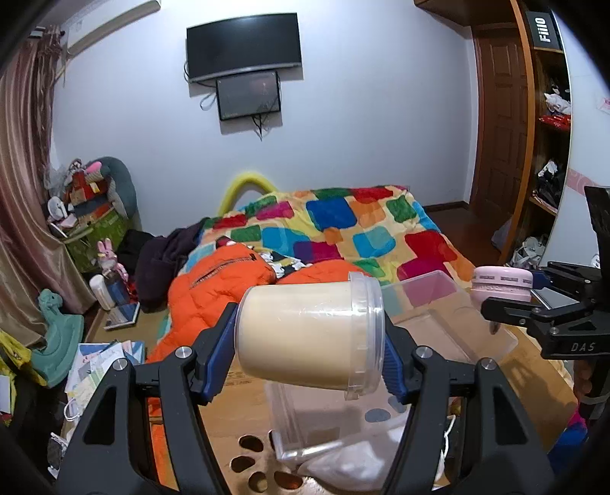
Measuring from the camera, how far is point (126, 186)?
48.59 inches

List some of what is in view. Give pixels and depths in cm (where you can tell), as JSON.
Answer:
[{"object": "dark television", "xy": [244, 46]}, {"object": "jar", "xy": [305, 334], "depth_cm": 8.9}, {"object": "white wall", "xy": [362, 125], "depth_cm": 154.1}]

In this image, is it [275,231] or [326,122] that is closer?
[275,231]

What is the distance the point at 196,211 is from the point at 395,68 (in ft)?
6.186

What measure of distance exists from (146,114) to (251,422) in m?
1.771

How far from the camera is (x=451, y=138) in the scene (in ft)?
5.615

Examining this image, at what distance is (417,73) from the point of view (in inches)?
53.23

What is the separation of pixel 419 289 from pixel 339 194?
639 millimetres

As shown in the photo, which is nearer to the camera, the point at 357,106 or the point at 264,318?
the point at 264,318

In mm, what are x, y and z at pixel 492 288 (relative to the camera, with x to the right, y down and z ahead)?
(146, 33, 136)

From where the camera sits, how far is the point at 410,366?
0.066 metres

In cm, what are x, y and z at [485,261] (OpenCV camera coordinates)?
(133.3, 11.3, 135.9)

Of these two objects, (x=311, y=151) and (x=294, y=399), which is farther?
(x=311, y=151)

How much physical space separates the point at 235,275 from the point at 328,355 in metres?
0.344

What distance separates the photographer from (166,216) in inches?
60.68

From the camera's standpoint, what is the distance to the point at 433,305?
30.7 cm

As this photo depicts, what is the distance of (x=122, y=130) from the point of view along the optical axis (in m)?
1.127

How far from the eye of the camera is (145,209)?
4.795 ft
